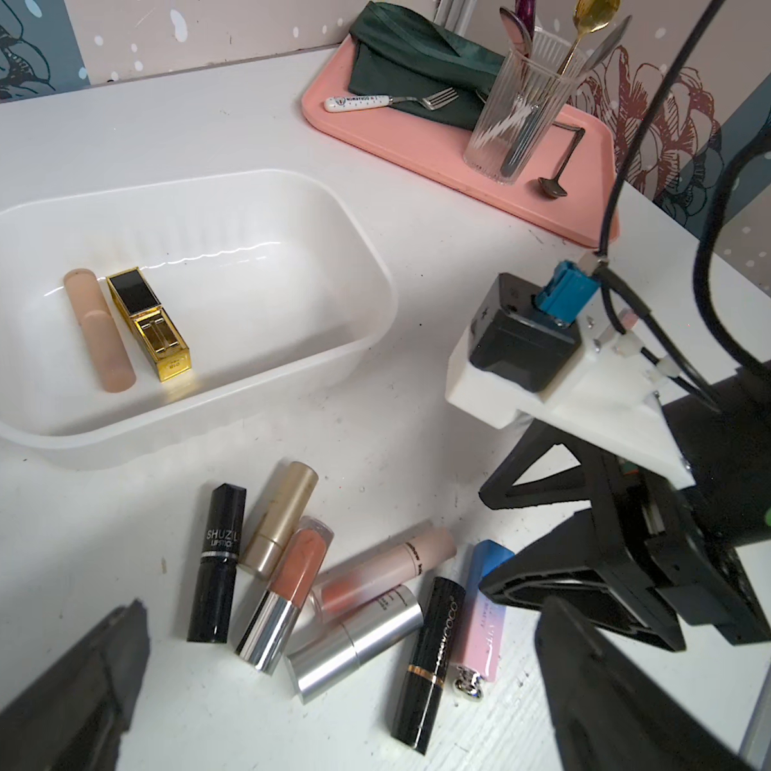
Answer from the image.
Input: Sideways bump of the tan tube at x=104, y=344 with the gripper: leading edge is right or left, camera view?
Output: left
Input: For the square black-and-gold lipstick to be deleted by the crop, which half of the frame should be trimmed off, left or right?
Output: left
